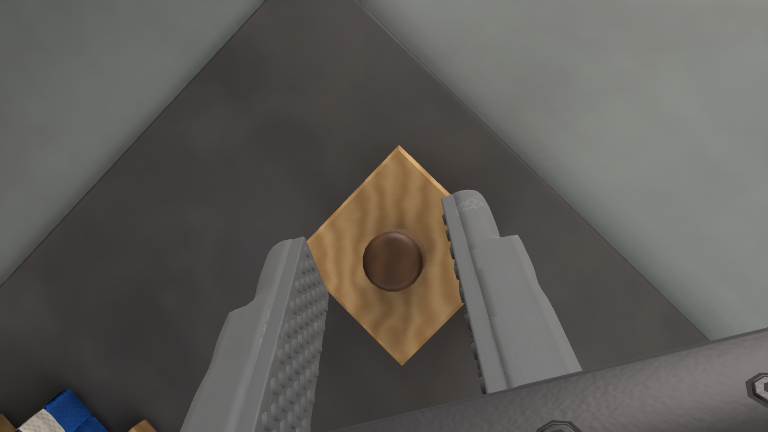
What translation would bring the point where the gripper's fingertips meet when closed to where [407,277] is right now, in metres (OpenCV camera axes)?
(0.006, 0.007, -0.006)

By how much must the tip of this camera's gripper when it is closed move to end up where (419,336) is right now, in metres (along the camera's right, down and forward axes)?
(0.011, 0.027, 0.018)

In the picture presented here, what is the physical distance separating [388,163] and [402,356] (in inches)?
2.29

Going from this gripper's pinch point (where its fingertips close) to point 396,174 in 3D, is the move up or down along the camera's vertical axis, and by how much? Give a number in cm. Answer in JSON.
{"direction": "up", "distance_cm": 2.1}

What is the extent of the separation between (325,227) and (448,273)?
4.0cm

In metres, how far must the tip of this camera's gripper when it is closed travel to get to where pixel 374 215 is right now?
0.021

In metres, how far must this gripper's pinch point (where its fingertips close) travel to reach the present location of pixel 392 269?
0.008

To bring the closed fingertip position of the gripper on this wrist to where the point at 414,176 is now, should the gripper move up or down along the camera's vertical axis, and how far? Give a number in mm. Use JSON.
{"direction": "up", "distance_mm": 20}

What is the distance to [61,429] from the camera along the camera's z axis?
0.252m

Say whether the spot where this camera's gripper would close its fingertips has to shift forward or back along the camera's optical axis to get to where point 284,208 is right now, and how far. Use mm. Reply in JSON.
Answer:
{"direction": "forward", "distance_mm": 105}

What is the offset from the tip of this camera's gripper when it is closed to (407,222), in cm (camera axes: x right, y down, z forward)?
(0.7, -0.7, 1.8)

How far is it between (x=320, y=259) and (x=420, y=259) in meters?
0.039

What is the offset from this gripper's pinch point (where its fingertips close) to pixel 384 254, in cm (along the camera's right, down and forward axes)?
(0.0, 0.1, -0.5)

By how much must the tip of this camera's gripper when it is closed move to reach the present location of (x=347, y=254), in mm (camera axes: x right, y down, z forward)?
(-11, 3, 20)

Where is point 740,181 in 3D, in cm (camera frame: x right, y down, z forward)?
(15.3, -1.5, 25.0)

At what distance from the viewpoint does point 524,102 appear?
26.0 cm

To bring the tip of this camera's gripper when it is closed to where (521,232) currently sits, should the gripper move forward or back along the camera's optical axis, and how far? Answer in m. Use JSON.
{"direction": "forward", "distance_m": 0.093}

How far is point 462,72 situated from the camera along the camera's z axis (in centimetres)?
26.3

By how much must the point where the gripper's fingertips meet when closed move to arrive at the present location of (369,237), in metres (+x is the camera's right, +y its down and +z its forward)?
(-0.004, -0.002, 0.020)

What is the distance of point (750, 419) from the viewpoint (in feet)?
0.175
